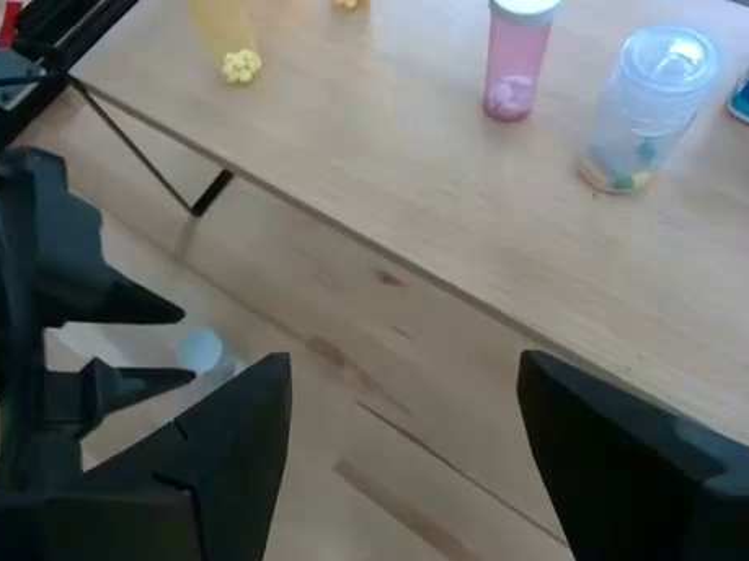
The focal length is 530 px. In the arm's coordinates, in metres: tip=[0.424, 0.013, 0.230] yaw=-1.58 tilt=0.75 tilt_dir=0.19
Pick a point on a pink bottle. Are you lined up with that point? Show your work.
Pink bottle: pixel (513, 74)
Where the gripper would land, going straight down: (457, 461)
Error right in the picture ~ 0.037 m
Error up in the picture ~ 0.141 m
Picture right, in the arm's axes = (cos(yaw), sin(yaw)) = (cos(-1.58), sin(-1.58)) = (-0.009, -1.000)
Picture up, in the arm's axes = (-sin(yaw), cos(yaw)) = (1.000, -0.009)
Move = error right * picture right + error up * picture up = 0.037 * (-0.009, -1.000) + 0.141 * (1.000, -0.009) = (0.141, -0.038) m
Goal = tip + move = (0.424, 0.013) + (0.141, -0.038) = (0.565, -0.025) m
Distance to move = sqrt(0.141**2 + (-0.038)**2) = 0.146 m
Lined up (within 0.02 m)? 0.146 >= 0.02, so no
